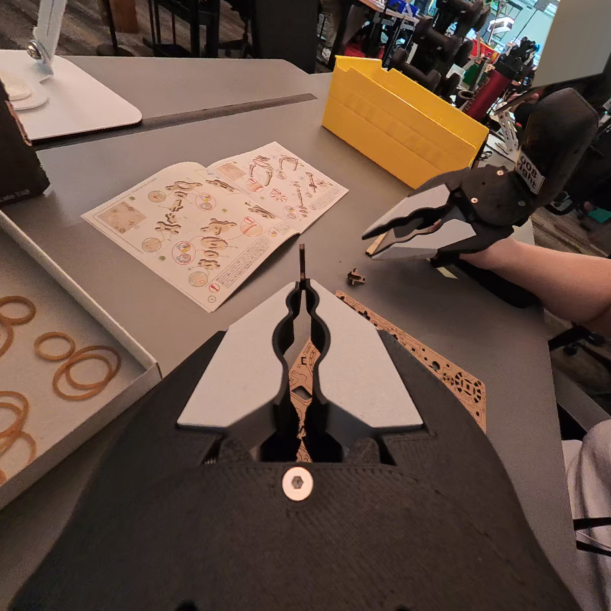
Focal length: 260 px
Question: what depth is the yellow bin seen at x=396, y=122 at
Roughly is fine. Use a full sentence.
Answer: The camera depth at the yellow bin seen at x=396, y=122 is 43 centimetres.

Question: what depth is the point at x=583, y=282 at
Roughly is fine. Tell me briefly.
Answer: The camera depth at the point at x=583, y=282 is 33 centimetres.

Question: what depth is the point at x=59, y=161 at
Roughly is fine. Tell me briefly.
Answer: The camera depth at the point at x=59, y=161 is 24 centimetres.

